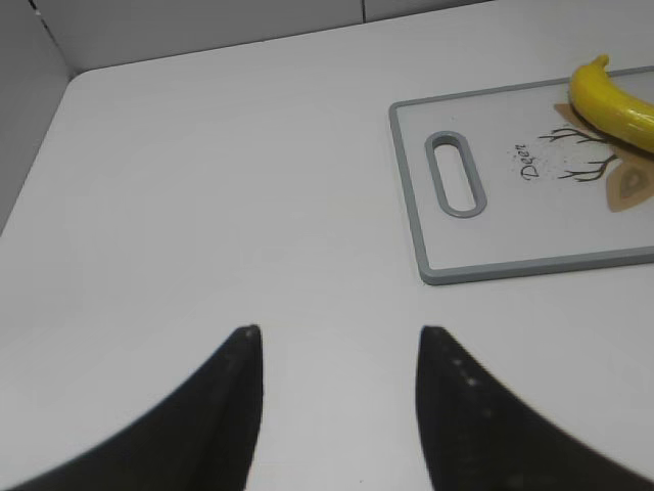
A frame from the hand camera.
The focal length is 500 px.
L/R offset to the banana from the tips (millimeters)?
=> 237 mm right
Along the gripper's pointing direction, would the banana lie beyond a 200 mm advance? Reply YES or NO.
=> YES
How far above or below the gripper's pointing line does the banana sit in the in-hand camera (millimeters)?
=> 16 mm up
